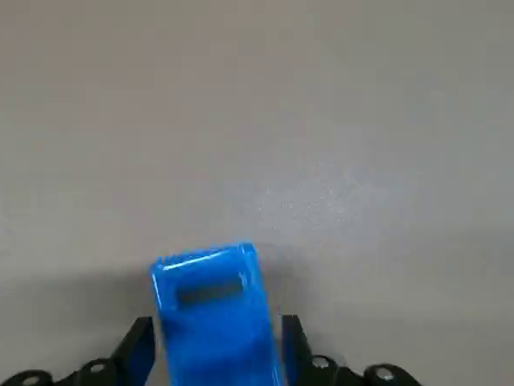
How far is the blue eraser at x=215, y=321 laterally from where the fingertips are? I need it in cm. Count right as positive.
-0.2
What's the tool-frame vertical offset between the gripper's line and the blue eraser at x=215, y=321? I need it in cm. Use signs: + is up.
+0.4
